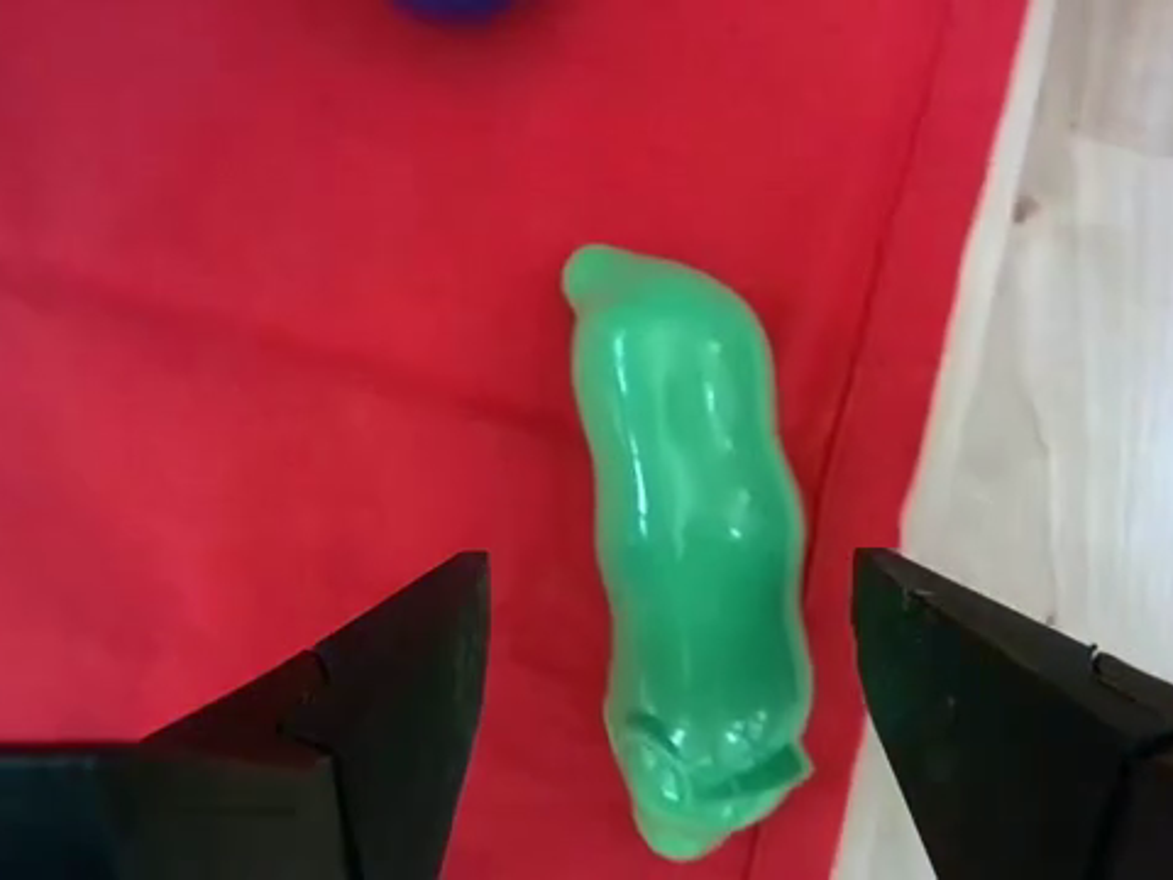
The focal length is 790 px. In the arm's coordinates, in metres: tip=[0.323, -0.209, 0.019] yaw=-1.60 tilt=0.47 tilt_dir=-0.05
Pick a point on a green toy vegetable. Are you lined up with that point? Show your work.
Green toy vegetable: at (675, 377)
Spot straight below the gripper: (650, 587)
Gap right in the picture ≈ 0.003 m
Gap up in the picture ≈ 0.028 m
Picture right, in the arm's axes = (cos(yaw), sin(yaw)) = (cos(-1.60), sin(-1.60)) = (-0.029, -1.000)
Picture up, in the arm's axes = (-sin(yaw), cos(yaw)) = (1.000, -0.029)
Move = gap right · picture right + gap up · picture up = 0.003 · (-0.029, -1.000) + 0.028 · (1.000, -0.029) = (0.028, -0.004) m
New position = tip + move = (0.323, -0.209) + (0.028, -0.004) = (0.351, -0.213) m
Distance to move = √(0.028² + (-0.004)²) = 0.028 m
Lined up (within 0.02 m)? 0.028 ≥ 0.02, so no
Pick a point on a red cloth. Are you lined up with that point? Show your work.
Red cloth: at (186, 223)
Spot straight below the gripper: (650, 587)
Gap right in the picture ≈ -0.075 m
Gap up in the picture ≈ 0.059 m
Picture right, in the arm's axes = (cos(yaw), sin(yaw)) = (cos(-1.60), sin(-1.60)) = (-0.029, -1.000)
Picture up, in the arm's axes = (-sin(yaw), cos(yaw)) = (1.000, -0.029)
Move = gap right · picture right + gap up · picture up = -0.075 · (-0.029, -1.000) + 0.059 · (1.000, -0.029) = (0.061, 0.073) m
New position = tip + move = (0.323, -0.209) + (0.061, 0.073) = (0.384, -0.136) m
Distance to move = √(0.061² + 0.073²) = 0.095 m
Lined up (within 0.02 m)? 0.095 ≥ 0.02, so no
